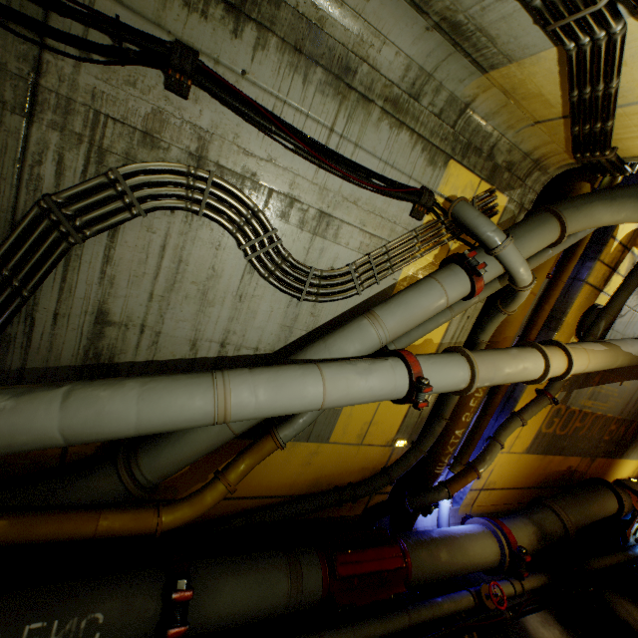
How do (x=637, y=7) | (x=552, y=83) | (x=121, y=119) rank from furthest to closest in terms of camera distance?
1. (x=552, y=83)
2. (x=121, y=119)
3. (x=637, y=7)

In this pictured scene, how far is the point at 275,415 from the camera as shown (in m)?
3.09

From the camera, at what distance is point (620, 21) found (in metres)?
2.34

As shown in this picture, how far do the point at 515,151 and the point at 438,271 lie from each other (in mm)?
2139

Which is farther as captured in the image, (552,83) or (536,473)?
(536,473)

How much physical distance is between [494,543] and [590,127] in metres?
7.03

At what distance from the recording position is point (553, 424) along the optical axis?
779 cm

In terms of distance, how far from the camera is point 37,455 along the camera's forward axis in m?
3.50

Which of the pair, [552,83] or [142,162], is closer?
[142,162]

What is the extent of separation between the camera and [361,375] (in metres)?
3.37

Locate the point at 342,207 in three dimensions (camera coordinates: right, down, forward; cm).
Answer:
(28, -135, 386)

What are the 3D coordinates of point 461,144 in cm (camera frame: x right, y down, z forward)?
(186, -229, 418)

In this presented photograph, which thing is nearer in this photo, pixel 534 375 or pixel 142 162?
pixel 142 162

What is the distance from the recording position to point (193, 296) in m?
3.56

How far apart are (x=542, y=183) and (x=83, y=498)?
715 cm

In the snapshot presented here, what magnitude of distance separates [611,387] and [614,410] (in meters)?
1.12

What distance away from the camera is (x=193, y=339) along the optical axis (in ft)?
12.2

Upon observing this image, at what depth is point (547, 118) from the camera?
3824 millimetres

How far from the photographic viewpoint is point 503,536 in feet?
20.9

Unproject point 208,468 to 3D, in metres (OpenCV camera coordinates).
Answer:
(-1.52, 2.06, 4.41)

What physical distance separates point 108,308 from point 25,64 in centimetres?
204

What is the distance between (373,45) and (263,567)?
6227 mm

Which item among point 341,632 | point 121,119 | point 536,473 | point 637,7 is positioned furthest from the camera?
point 536,473
